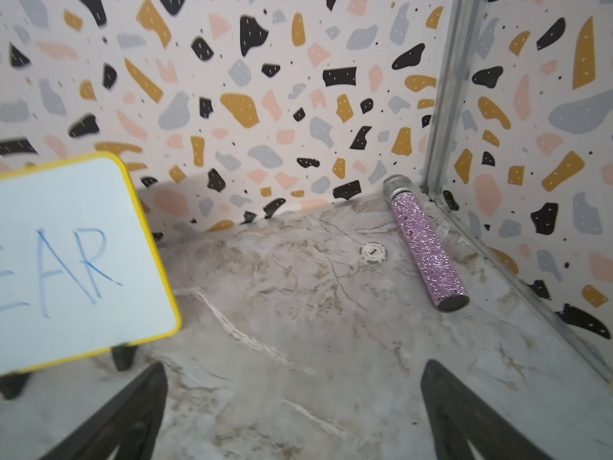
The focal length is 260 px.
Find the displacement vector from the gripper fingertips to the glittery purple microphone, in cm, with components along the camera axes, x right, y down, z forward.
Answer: (17.2, -3.3, 25.0)
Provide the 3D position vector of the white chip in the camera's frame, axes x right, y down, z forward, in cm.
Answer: (11.8, 3.6, 39.2)
